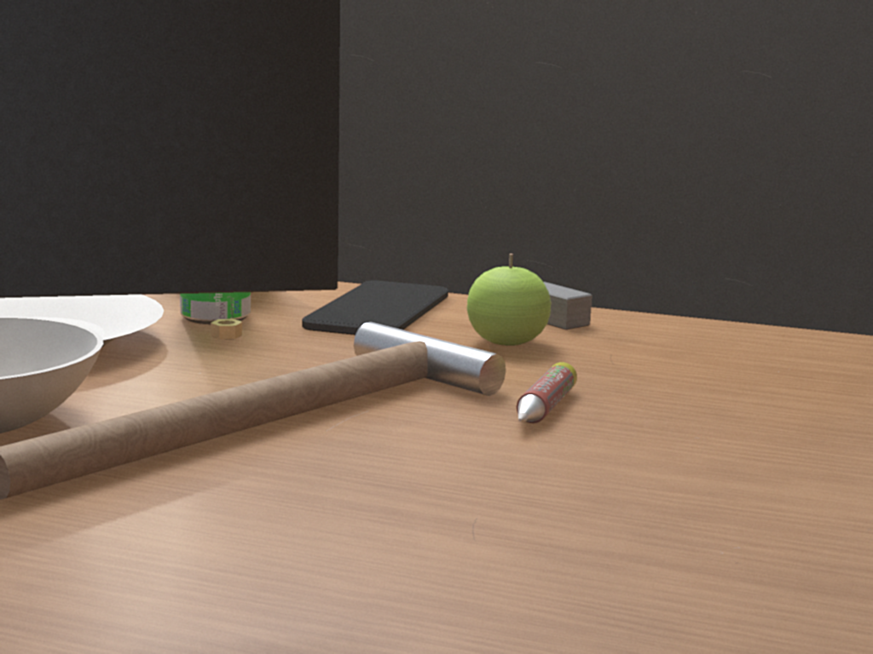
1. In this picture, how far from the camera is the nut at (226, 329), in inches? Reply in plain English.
Around 36.0 in.
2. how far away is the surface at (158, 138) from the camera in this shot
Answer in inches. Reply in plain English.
Around 20.1 in.
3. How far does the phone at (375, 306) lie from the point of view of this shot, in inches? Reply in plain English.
Looks like 39.0 in.
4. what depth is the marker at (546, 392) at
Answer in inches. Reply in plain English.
It's about 29.7 in away.
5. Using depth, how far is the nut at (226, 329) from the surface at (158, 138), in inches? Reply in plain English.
roughly 16.2 in
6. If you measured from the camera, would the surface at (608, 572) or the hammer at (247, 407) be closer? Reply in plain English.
Looks like the surface at (608, 572).
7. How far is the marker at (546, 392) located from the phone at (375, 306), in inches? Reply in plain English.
About 10.6 in, straight-line.
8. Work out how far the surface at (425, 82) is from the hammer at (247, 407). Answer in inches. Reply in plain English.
About 28.2 in apart.
